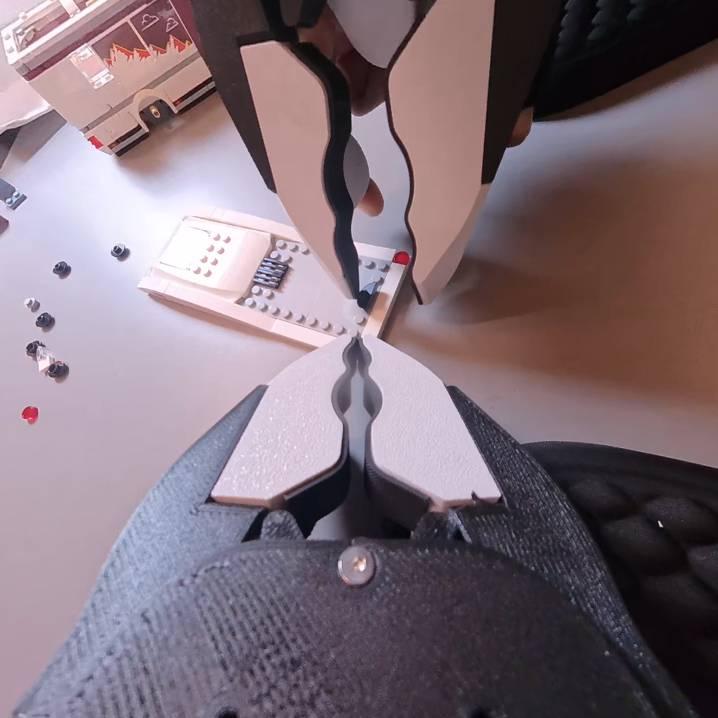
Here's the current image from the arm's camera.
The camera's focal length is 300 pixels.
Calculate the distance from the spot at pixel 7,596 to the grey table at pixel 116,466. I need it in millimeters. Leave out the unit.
76

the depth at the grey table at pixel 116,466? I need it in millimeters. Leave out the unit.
161

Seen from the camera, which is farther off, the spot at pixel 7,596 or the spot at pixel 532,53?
spot at pixel 7,596

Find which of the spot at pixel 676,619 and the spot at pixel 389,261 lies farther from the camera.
spot at pixel 389,261

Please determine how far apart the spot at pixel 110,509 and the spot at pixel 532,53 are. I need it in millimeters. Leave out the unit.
239

